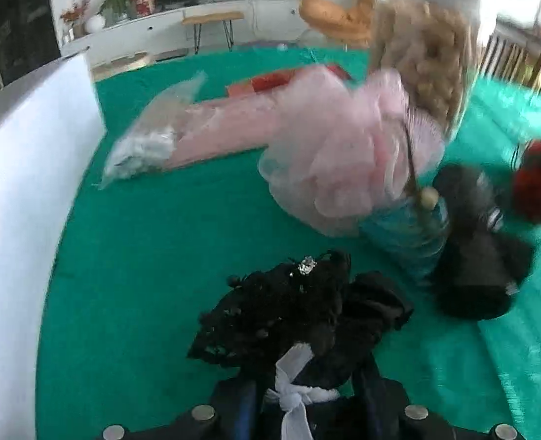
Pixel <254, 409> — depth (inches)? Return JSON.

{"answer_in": 3.1}

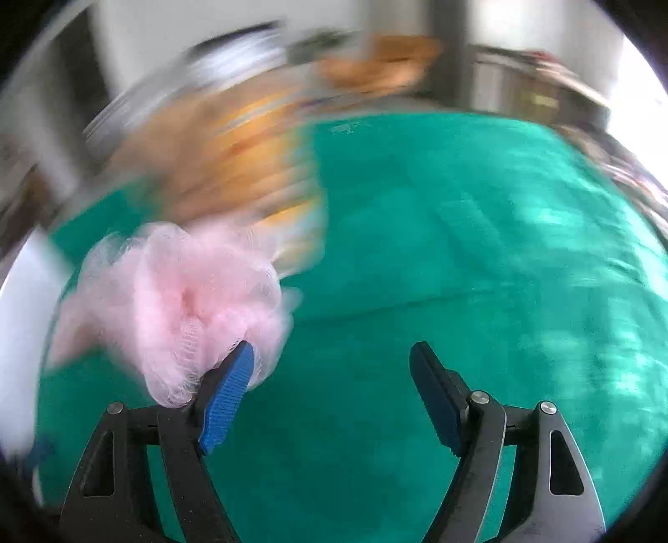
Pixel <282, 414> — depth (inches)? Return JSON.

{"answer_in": 4.9}

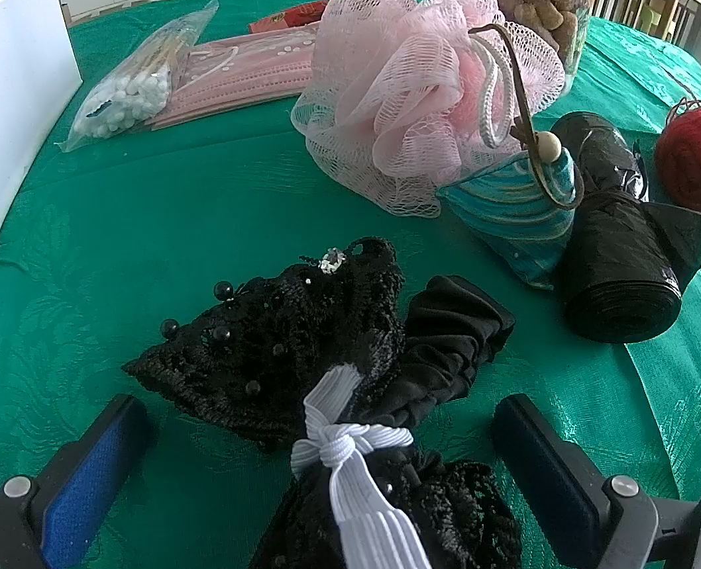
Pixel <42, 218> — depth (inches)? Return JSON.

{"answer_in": 5.9}

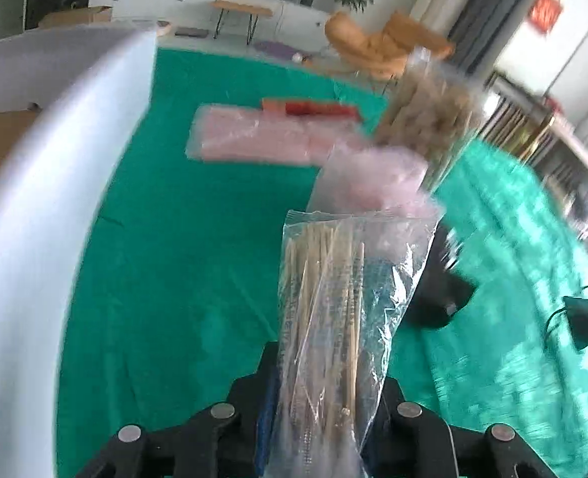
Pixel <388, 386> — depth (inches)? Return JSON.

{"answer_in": 3.3}

